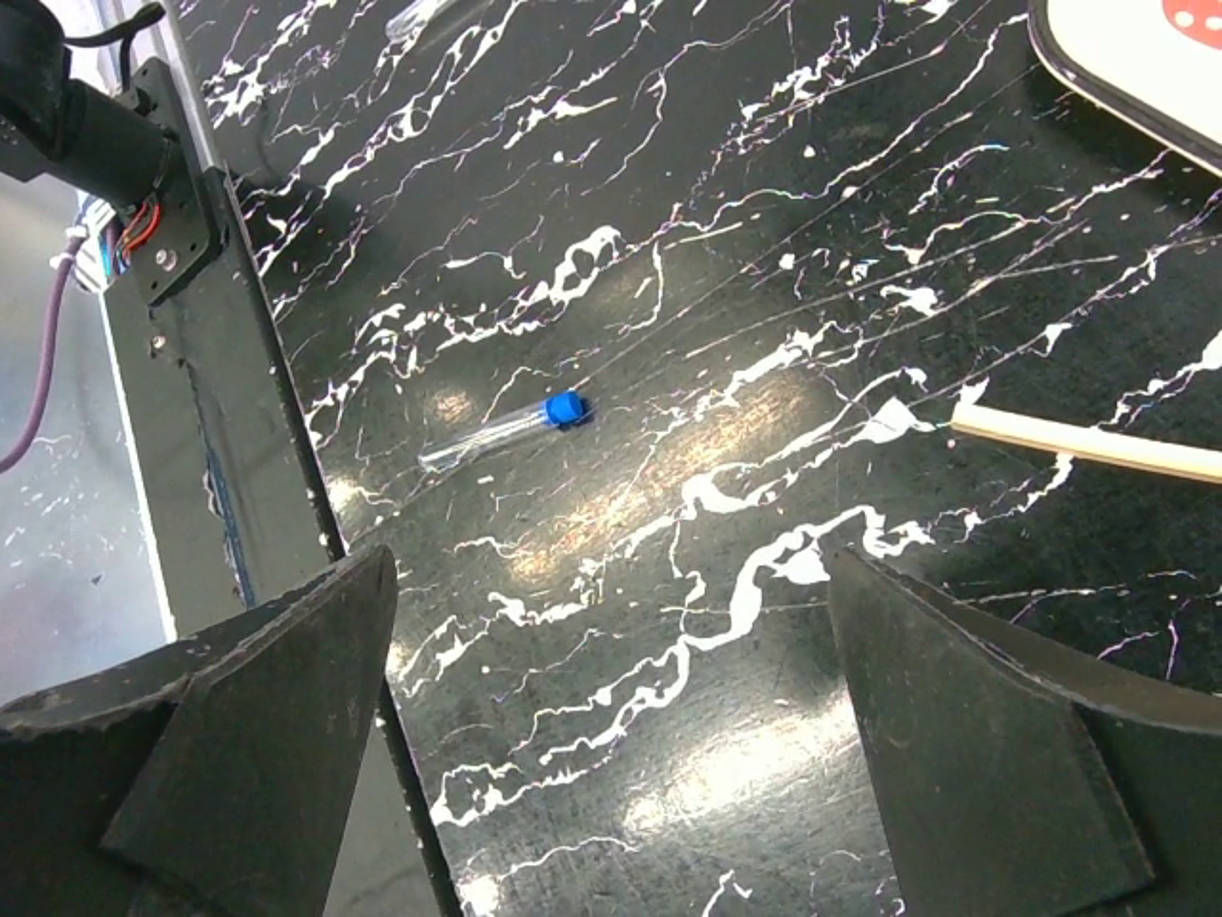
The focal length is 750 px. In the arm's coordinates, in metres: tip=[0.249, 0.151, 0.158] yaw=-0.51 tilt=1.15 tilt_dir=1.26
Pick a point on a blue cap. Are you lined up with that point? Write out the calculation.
Blue cap: at (566, 409)
Going straight down, the gripper lands at: (778, 602)
Gap right in the picture ≈ -0.085 m
Gap up in the picture ≈ 0.085 m
Picture right, in the arm's axes = (cos(yaw), sin(yaw)) = (cos(-0.51), sin(-0.51)) = (0.873, -0.488)
Picture up, in the arm's axes = (-sin(yaw), cos(yaw)) = (0.488, 0.873)
Move = gap right · picture right + gap up · picture up = -0.085 · (0.873, -0.488) + 0.085 · (0.488, 0.873) = (-0.033, 0.116) m
Target = tip + move = (0.249, 0.151) + (-0.033, 0.116) = (0.216, 0.267) m
Distance to move = √((-0.033)² + 0.116²) = 0.121 m
Lined up (within 0.02 m)? 0.121 ≥ 0.02, so no
